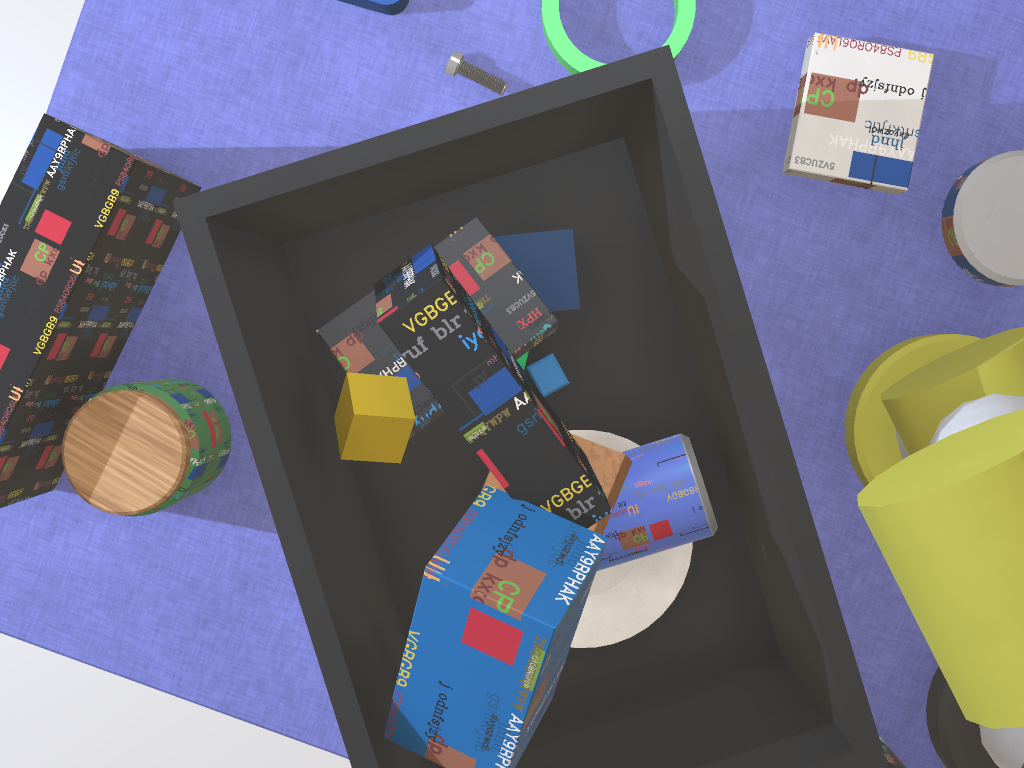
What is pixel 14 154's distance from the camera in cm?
169.2

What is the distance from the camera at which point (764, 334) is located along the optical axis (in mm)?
927

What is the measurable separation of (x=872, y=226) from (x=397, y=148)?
364 millimetres

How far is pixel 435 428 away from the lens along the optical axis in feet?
3.048

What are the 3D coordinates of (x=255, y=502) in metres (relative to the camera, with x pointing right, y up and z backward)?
(-0.170, -0.078, -0.936)

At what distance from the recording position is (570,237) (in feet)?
2.867

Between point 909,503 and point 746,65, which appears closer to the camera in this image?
point 909,503

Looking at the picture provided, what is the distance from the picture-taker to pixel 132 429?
2.684ft

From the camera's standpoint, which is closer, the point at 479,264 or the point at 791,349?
the point at 479,264

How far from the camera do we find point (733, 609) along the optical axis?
931mm

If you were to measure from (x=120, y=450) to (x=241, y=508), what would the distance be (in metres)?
0.134

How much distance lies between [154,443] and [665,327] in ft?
1.092

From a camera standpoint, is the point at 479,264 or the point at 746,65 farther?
the point at 746,65

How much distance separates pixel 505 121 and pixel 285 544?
0.240 m

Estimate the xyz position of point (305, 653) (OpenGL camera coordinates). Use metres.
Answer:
(-0.137, -0.179, -0.939)

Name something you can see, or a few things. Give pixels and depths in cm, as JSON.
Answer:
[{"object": "block", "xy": [546, 265], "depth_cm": 87.5}]

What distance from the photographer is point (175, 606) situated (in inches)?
36.98

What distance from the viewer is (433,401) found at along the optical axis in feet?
2.758
